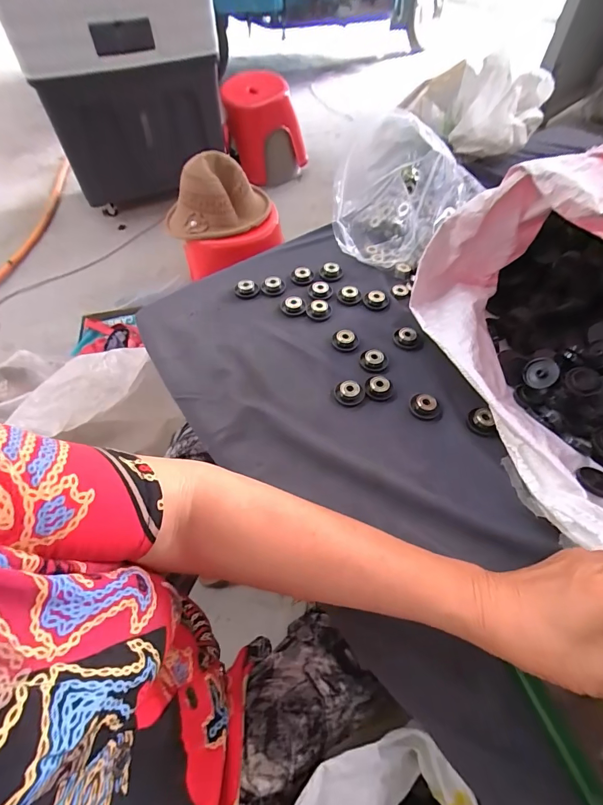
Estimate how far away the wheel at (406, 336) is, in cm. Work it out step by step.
Edges: (393, 338), (418, 338)
True size ≈ 3.1 cm
Size in pixels = 418 − 393 = 25 px
Focal length ≈ 400 px
Depth = focal length × true size ÷ size in pixels = 400 × 3.1 ÷ 25 = 49.6 cm
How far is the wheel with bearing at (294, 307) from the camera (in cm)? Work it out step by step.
Edges: (280, 306), (305, 306)
True size ≈ 3.3 cm
Size in pixels = 305 − 280 = 25 px
Depth = focal length × true size ÷ size in pixels = 400 × 3.3 ÷ 25 = 52.8 cm
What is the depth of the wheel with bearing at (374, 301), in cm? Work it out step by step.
Edges: (362, 300), (389, 300)
True size ≈ 3.5 cm
Size in pixels = 389 − 362 = 27 px
Depth = focal length × true size ÷ size in pixels = 400 × 3.5 ÷ 27 = 51.9 cm
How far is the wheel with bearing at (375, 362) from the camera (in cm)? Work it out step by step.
Edges: (360, 361), (387, 361)
True size ≈ 3.2 cm
Size in pixels = 387 − 360 = 27 px
Depth = focal length × true size ÷ size in pixels = 400 × 3.2 ÷ 27 = 47.4 cm
